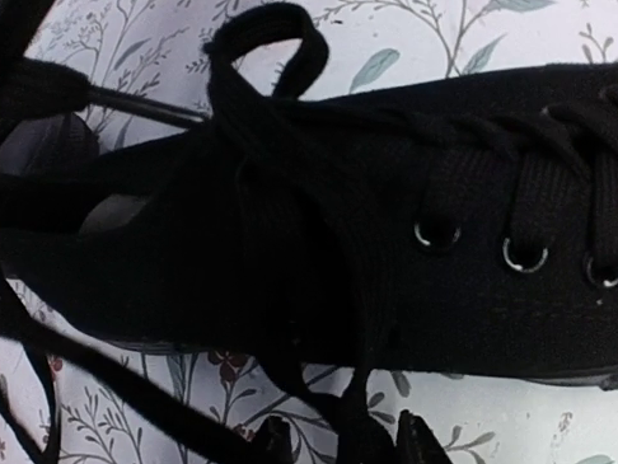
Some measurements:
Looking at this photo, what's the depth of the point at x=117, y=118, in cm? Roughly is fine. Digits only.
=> 20
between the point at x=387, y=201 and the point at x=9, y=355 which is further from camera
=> point at x=9, y=355
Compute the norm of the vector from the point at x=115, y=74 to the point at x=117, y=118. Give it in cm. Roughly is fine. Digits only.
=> 4
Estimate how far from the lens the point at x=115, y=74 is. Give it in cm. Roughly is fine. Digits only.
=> 22
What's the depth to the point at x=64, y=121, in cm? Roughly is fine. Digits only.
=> 16
